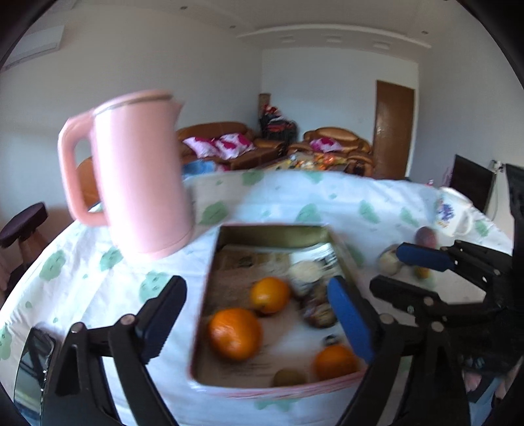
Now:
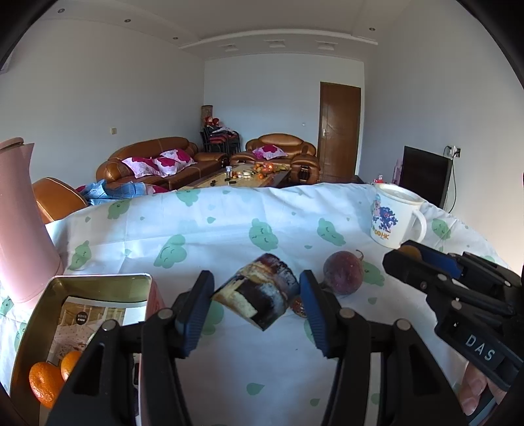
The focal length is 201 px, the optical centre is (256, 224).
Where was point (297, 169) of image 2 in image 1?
[353, 164]
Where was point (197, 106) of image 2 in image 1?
[254, 94]
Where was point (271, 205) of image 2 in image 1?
[372, 192]
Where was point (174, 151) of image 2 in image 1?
[235, 135]
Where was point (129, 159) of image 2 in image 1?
[192, 139]
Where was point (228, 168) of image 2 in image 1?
[293, 156]
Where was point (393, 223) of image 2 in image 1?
[451, 216]
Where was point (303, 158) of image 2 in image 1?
[358, 154]
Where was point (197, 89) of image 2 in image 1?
[255, 77]
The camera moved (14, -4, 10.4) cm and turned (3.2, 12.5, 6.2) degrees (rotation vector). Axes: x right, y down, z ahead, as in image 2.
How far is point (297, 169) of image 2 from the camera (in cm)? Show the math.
Same point in image 1: (353, 164)
Lens distortion: too large to triangulate
Depth ≈ 308.5 cm
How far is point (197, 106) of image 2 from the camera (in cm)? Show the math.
Same point in image 1: (254, 94)
Lens distortion: too large to triangulate
Depth ≈ 373.1 cm
